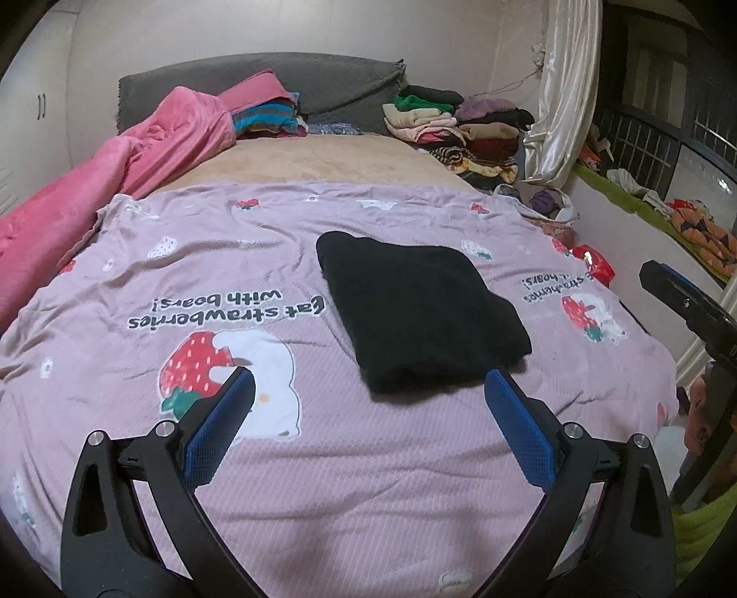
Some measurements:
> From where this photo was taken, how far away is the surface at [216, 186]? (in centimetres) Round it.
62 cm
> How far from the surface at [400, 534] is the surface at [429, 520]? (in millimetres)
25 mm
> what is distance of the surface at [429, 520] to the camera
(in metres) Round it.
0.17 m
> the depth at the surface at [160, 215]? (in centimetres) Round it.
49 cm
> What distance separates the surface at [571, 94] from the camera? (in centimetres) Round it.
110 cm
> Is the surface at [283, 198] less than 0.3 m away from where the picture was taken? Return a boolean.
false
